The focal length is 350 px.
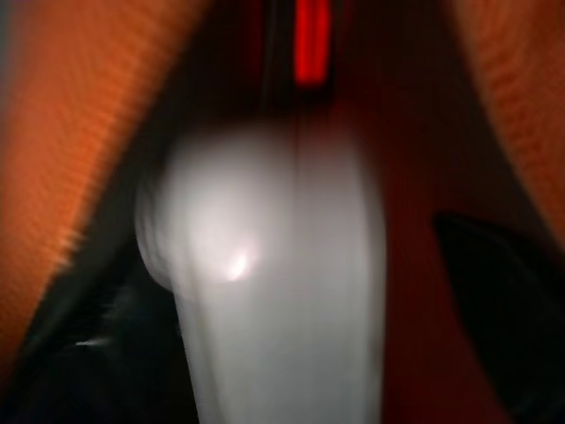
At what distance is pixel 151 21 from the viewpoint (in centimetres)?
5.5

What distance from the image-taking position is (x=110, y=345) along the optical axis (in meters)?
0.06

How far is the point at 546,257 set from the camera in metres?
0.07

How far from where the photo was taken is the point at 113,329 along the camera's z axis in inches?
2.39

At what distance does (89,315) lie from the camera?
6.0 centimetres

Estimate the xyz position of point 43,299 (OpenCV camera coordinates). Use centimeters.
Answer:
(-4.3, 1.5, 6.1)

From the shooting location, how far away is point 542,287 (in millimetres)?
60

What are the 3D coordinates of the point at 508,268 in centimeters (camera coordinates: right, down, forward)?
(4.3, 1.1, 6.6)

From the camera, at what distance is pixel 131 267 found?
6.4 cm

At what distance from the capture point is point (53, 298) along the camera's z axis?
61 millimetres

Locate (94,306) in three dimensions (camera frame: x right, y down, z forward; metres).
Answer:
(-0.033, 0.016, 0.060)

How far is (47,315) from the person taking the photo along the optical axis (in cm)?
6.0
